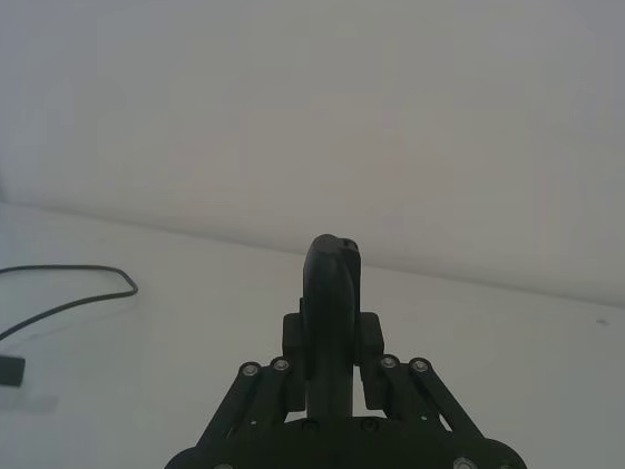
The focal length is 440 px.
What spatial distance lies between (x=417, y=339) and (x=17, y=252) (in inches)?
19.40

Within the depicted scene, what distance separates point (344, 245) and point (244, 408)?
64 mm

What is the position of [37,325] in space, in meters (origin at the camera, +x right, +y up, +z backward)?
(-0.265, -0.088, -0.418)

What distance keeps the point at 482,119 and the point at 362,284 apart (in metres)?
0.219

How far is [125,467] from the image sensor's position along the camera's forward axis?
0.976ft

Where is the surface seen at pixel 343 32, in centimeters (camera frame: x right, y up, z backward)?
(3.3, 21.3, -46.0)

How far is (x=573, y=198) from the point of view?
1.537 ft

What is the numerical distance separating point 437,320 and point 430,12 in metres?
0.308

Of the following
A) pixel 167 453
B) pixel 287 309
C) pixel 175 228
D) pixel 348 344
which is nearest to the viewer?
pixel 348 344

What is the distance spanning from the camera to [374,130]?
497 mm

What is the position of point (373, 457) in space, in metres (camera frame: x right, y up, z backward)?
(0.014, -0.052, -0.102)

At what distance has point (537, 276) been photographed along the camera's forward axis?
51.6 centimetres

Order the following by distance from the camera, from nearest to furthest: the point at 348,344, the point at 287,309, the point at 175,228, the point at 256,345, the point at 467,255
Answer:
the point at 348,344 < the point at 256,345 < the point at 287,309 < the point at 467,255 < the point at 175,228

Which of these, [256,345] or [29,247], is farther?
[29,247]

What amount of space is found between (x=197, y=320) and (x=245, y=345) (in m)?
0.064

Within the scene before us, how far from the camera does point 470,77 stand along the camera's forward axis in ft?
1.463

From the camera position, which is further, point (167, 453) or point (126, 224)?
point (126, 224)

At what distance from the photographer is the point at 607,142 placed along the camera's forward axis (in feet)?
1.431

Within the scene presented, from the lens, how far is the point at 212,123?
1.801 ft

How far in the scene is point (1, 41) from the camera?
0.584 m

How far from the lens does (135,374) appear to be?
37.0 cm

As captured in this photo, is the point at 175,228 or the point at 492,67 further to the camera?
the point at 175,228

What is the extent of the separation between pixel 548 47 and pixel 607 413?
0.332 metres
